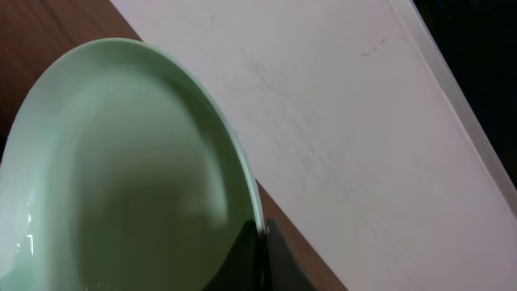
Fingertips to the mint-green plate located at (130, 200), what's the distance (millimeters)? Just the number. 78
